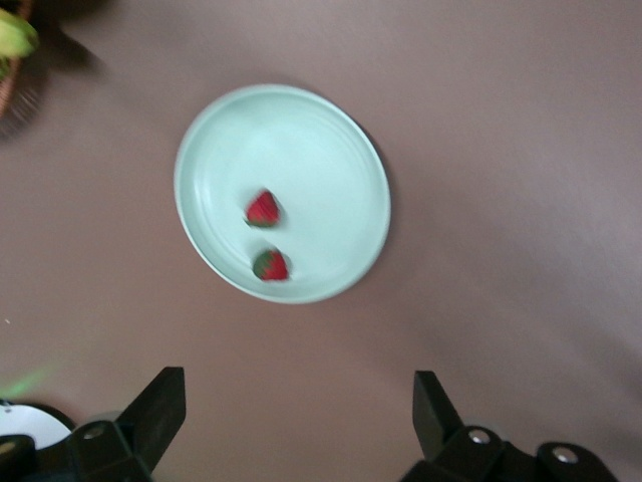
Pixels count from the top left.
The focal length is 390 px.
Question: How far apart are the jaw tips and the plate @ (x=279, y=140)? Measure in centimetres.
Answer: roughly 24.3 centimetres

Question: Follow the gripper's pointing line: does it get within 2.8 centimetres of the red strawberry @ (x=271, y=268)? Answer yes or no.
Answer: no

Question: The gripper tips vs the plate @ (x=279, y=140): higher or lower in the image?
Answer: lower

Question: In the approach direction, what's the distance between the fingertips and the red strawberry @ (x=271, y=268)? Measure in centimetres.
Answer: roughly 21.0 centimetres

